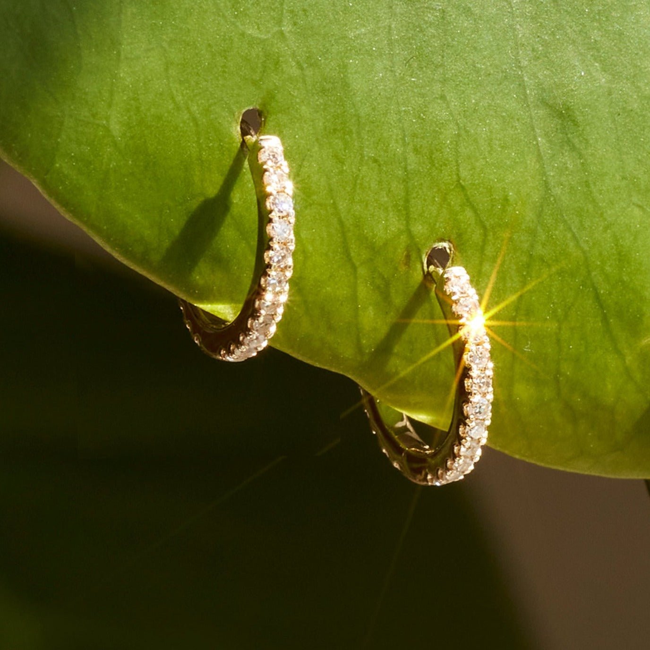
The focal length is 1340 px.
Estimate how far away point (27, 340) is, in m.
0.094
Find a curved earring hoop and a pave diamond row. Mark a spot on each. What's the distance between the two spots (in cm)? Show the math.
Curved earring hoop: pixel (466, 388), depth ≈ 7.1 cm
Pave diamond row: pixel (271, 254), depth ≈ 6.7 cm
Difference in the image plane ≈ 1.2 cm
Depth difference = 7.1 − 6.7 = 0.4 cm
Straight-line distance = √(difference in the image plane² + depth difference²) = √(1.2² + 0.4²) = 1.3 cm
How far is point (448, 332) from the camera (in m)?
0.074
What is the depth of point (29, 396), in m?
0.091
